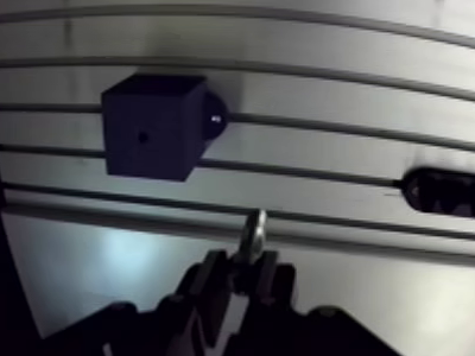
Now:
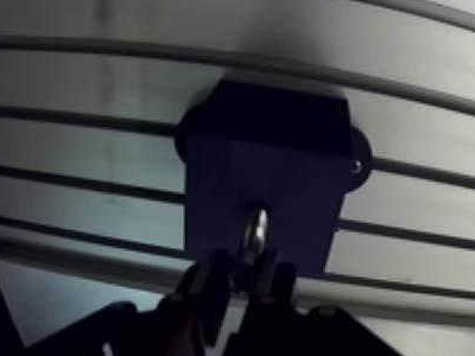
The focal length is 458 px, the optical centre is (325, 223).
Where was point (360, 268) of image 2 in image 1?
[243, 200]
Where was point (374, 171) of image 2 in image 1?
[231, 123]
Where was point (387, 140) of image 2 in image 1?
[240, 101]
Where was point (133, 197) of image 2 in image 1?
[93, 158]
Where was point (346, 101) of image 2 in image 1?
[205, 77]
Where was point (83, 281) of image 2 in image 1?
[63, 225]
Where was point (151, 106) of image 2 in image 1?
[99, 95]
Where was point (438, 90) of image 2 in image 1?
[263, 62]
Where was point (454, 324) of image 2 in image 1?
[329, 247]
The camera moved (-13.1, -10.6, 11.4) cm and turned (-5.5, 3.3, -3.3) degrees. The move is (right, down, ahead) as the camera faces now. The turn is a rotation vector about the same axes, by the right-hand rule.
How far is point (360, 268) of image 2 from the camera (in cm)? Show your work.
Match in image 1: (243, 200)
Lens distortion: small
With the camera's turn undone = (243, 200) rotated by (5.5, -3.3, 3.3) degrees = (217, 149)
Disparity in x = 217 - 360 = -143 px
Pixels from centre = 217 - 325 = -108 px
Depth = (focal length * move right - pixels from centre * move ahead) / disparity = (458 * (-13.1) - (-108) * 11.4) / (-143) = (-5999.8 - (-1231.2)) / (-143) = -4768.6 / (-143) = 33.3 cm
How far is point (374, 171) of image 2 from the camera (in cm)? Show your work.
Match in image 1: (231, 123)
Lens distortion: small
With the camera's turn undone = (231, 123) rotated by (5.5, -3.3, 3.3) degrees = (208, 68)
Disparity in x = 208 - 374 = -166 px
Pixels from centre = 208 - 325 = -117 px
Depth = (focal length * move right - pixels from centre * move ahead) / disparity = (458 * (-13.1) - (-117) * 11.4) / (-166) = (-5999.8 - (-1333.8)) / (-166) = -4666 / (-166) = 28.1 cm
